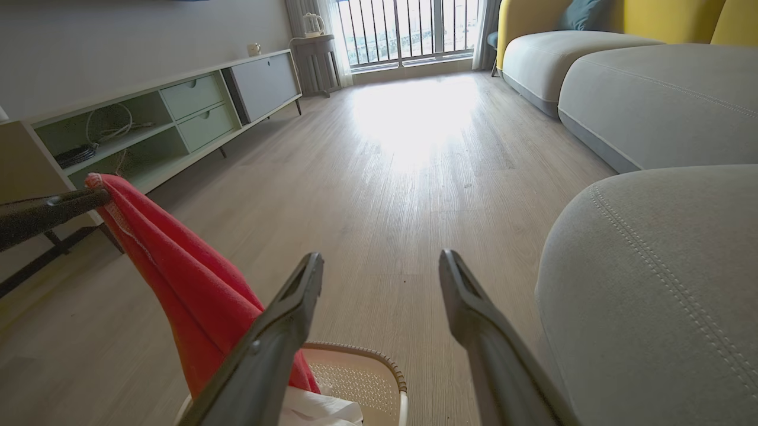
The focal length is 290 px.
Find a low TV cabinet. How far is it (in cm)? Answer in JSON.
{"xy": [177, 112], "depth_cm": 132.6}
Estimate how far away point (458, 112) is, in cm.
193.8
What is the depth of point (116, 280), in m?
0.967
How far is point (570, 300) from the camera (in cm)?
37.5
